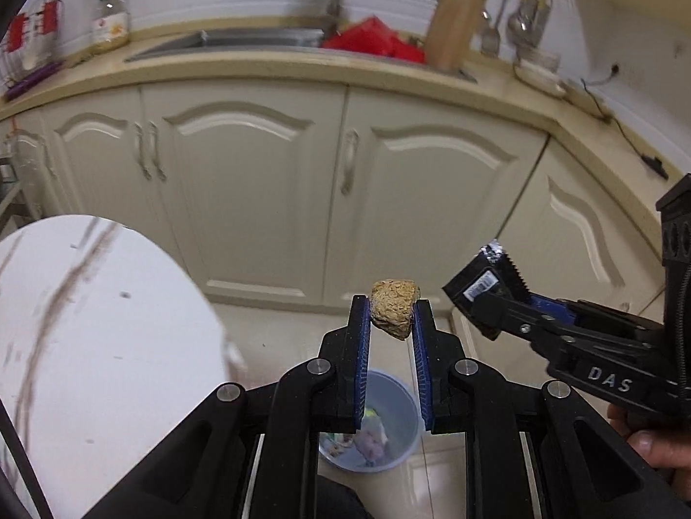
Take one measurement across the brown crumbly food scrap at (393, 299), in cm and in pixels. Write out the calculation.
Actual size ≈ 2.4 cm
Opposite edges: (385, 332), (399, 279)
Size in the image = √((399 − 385)² + (332 − 279)²) = 55 px
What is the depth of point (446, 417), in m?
0.066
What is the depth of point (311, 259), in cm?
85.3
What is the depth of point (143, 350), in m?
0.177
